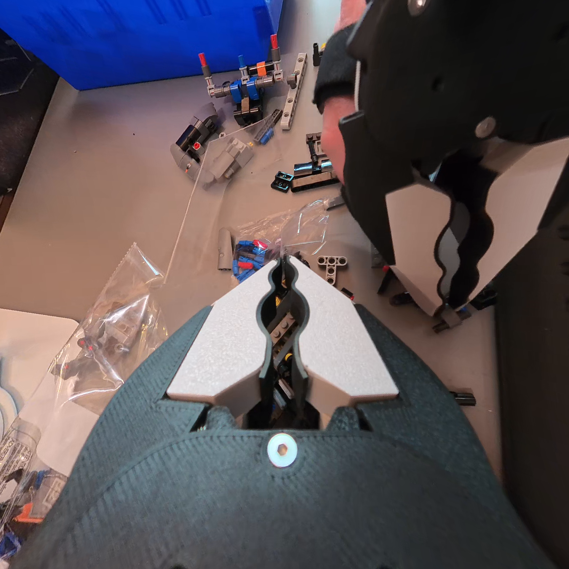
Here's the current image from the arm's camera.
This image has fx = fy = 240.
Please report the distance between the lens and point x=161, y=276. (Unit: millimeters) Answer in a sentence.
Answer:
Relative to the camera, point x=161, y=276 sits at a depth of 195 millimeters.
Point x=502, y=344 vs point x=548, y=45: how much deeper into the scene is the first? (Unit: millimeters) Answer in a sentence.
Answer:
The depth of point x=502, y=344 minus the depth of point x=548, y=45 comes out to 82 millimeters.
How far apart are point x=458, y=209 and point x=502, y=344 in real space, point to point? (Unit: millimeters) Answer in a sentence.
Answer:
The straight-line distance between point x=458, y=209 and point x=502, y=344 is 88 millimeters.
